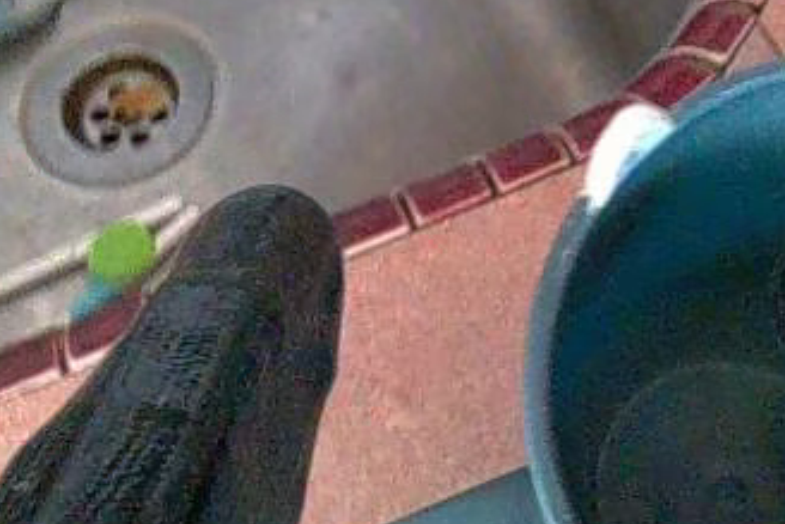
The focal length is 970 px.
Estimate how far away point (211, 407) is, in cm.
6.5
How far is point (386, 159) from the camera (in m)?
0.402
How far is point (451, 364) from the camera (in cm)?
20.0
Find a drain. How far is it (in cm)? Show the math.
Position in the image: (116, 104)
Edges: (22, 104), (209, 104)
Apparent size = 209 - 22 = 187 px
Real size ≈ 8.2 cm
Depth = focal length × real size / apparent size = 970 × 8.2 / 187 = 42.5 cm
